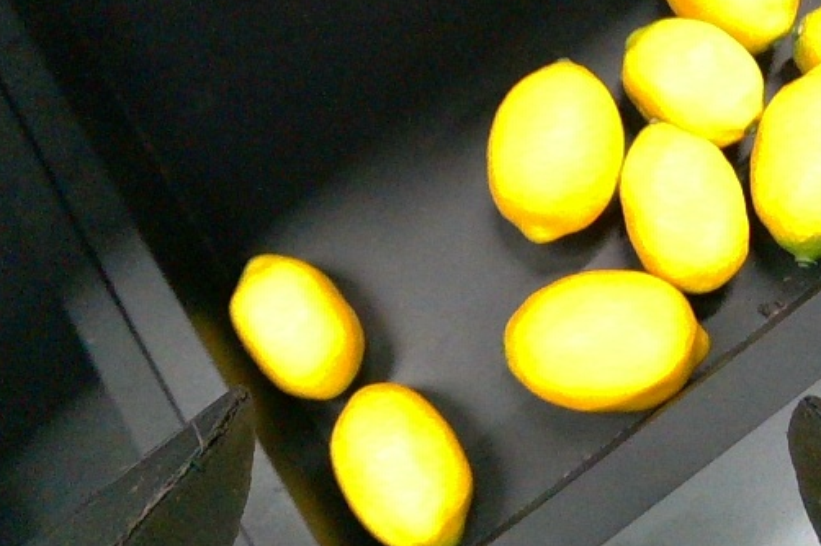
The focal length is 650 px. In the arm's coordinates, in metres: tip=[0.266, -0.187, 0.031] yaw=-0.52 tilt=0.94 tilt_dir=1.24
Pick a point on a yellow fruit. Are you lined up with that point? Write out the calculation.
Yellow fruit: pixel (556, 134)
Going straight down, the gripper lands at: (589, 491)
Error right in the image ≈ -0.005 m
Error up in the image ≈ 0.153 m
Image right, in the arm's axes = (cos(yaw), sin(yaw)) = (cos(-0.52), sin(-0.52)) = (0.868, -0.497)
Image up, in the arm's axes = (-sin(yaw), cos(yaw)) = (0.497, 0.868)
Move = error right * image right + error up * image up = -0.005 * (0.868, -0.497) + 0.153 * (0.497, 0.868) = (0.072, 0.135) m
Target = tip + move = (0.266, -0.187) + (0.072, 0.135) = (0.338, -0.052) m
Distance to move = sqrt(0.072^2 + 0.135^2) = 0.153 m
Lined up (within 0.02 m)? 0.153 >= 0.02, so no
